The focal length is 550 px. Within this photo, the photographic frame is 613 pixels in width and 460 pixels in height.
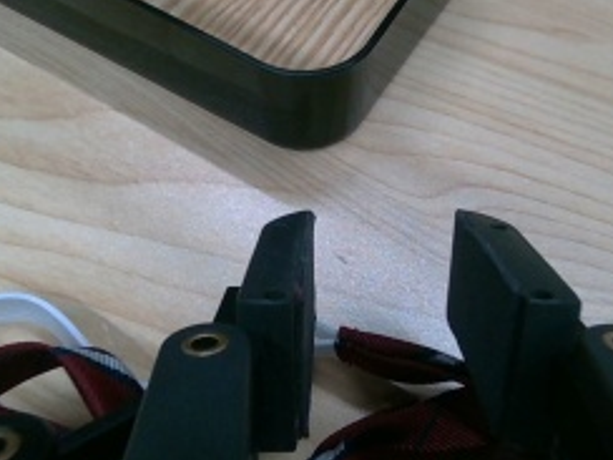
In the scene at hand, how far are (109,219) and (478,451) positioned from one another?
0.102 m

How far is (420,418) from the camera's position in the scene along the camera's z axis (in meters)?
0.100

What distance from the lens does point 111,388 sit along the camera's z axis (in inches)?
3.62

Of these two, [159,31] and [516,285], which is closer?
[516,285]

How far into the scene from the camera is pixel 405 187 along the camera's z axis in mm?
144

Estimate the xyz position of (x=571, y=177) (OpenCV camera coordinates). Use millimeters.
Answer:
(72, -14, 145)

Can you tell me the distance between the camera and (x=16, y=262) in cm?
13.6

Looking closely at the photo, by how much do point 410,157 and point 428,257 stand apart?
1.18 inches

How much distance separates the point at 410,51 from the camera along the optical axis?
0.162m

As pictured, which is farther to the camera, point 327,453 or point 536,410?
point 327,453

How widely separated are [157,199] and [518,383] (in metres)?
0.102

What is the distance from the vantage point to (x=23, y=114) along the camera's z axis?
15.6 centimetres

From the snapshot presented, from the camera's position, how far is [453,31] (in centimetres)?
16.9

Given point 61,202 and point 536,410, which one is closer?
point 536,410

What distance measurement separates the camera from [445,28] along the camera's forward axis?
0.169 meters

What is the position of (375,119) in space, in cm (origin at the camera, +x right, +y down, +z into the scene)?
(2.0, -3.1, 15.4)

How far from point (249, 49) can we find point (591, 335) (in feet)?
0.402

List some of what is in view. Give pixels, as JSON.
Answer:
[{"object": "tie", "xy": [398, 358]}]
